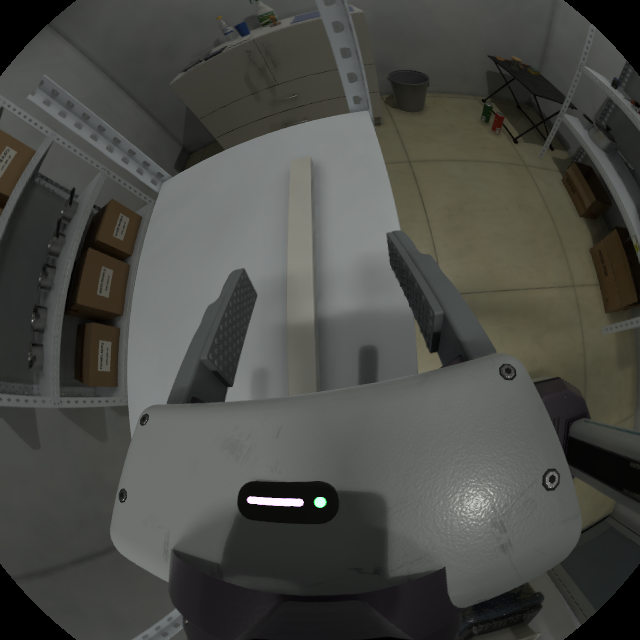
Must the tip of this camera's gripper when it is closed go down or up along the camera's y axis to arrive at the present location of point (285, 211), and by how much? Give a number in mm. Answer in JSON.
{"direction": "up", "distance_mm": 86}

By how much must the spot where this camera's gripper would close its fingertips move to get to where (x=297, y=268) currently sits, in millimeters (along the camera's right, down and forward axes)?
(-18, -12, 72)

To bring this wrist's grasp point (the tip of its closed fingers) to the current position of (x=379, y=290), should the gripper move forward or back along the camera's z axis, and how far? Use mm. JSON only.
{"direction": "forward", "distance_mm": 64}

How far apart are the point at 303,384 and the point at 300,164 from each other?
0.777 ft

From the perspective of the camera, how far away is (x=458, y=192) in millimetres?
1000

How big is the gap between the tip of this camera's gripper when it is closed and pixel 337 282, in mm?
78

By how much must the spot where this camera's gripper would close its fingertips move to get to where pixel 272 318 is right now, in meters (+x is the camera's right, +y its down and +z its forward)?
(-0.044, 0.033, 0.087)

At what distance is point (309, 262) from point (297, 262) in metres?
0.01

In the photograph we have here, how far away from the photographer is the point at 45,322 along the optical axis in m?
0.57

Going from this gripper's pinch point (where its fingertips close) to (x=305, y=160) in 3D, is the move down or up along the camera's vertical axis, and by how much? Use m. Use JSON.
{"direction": "up", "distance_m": 0.150}

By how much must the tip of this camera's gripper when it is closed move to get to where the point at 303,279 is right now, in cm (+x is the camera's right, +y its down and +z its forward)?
(-1.3, -0.1, 6.9)

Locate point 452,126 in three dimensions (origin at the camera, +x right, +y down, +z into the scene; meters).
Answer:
(0.877, -1.280, 1.070)

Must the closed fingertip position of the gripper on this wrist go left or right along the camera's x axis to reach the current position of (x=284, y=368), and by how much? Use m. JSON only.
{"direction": "left", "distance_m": 0.031}

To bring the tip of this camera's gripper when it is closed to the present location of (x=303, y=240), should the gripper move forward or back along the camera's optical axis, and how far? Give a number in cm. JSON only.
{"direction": "forward", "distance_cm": 7.6}

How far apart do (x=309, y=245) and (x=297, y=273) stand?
29 millimetres

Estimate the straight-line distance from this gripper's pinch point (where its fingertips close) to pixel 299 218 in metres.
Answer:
0.11

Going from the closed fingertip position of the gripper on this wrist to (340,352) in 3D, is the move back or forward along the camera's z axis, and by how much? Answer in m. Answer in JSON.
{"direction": "forward", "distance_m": 0.064}

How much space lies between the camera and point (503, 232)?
904mm

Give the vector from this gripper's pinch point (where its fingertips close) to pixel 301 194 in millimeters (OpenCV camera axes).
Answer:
(-18, -96, 88)

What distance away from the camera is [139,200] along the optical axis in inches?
50.21
